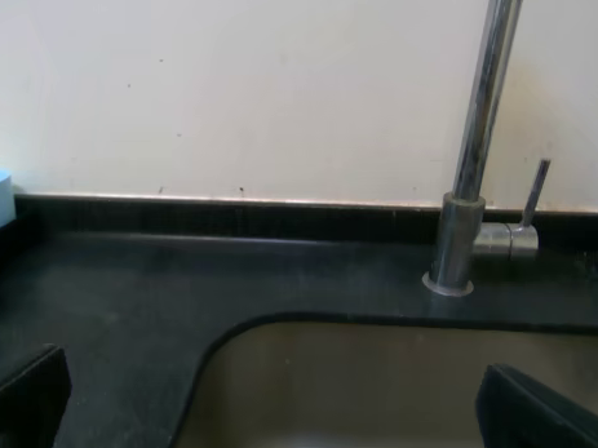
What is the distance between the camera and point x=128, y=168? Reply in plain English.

Point x=128, y=168 lies at roughly 497 millimeters from the camera.

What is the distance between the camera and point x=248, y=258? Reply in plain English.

Point x=248, y=258 lies at roughly 453 millimeters from the camera.

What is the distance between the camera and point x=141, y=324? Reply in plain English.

Point x=141, y=324 lies at roughly 356 millimeters from the camera.

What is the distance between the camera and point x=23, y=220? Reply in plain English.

Point x=23, y=220 lies at roughly 467 millimeters from the camera.

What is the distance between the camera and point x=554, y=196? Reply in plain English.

Point x=554, y=196 lies at roughly 492 millimeters from the camera.

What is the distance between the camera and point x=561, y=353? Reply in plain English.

Point x=561, y=353 lies at roughly 369 millimeters from the camera.

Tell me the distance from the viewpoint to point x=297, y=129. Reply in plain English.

Point x=297, y=129 lies at roughly 477 millimeters from the camera.

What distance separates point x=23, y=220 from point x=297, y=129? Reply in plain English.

The distance from point x=23, y=220 to point x=297, y=129 is 331 millimeters.

